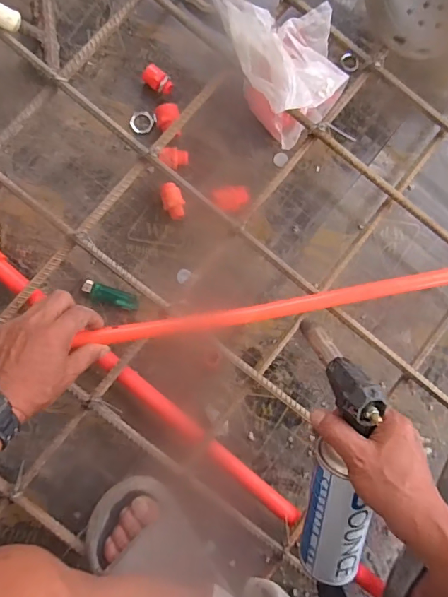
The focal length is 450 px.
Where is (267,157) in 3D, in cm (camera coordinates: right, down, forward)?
(6.5, -20.9, 66.0)

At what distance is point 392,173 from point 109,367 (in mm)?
527

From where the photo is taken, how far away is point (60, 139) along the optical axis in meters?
0.635

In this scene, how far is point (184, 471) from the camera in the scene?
0.572 meters

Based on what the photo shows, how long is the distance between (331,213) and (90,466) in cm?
50.6

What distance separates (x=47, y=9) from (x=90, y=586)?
2.263 ft

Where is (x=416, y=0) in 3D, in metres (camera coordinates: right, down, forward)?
(0.256, -0.396, 0.586)

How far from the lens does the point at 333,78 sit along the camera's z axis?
60.9 cm

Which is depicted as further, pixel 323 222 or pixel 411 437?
pixel 323 222

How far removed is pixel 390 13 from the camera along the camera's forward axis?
59.1 centimetres

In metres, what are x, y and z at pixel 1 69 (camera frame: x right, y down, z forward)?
(-0.309, -0.319, 0.617)

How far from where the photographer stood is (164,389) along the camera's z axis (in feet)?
2.097

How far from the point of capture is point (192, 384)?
0.633 meters

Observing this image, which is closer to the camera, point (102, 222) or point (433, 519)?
point (433, 519)

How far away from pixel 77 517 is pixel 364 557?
1.371 ft

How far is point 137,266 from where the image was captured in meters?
0.641

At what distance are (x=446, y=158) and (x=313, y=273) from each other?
0.283m

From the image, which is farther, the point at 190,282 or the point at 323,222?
the point at 323,222

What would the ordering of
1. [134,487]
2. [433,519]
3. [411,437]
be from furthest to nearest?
1. [134,487]
2. [411,437]
3. [433,519]

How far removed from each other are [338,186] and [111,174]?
0.340m

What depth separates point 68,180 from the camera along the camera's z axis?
634 mm

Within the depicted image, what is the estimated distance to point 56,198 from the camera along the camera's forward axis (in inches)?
25.00

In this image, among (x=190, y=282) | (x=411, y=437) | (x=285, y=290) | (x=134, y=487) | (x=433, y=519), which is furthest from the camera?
(x=285, y=290)
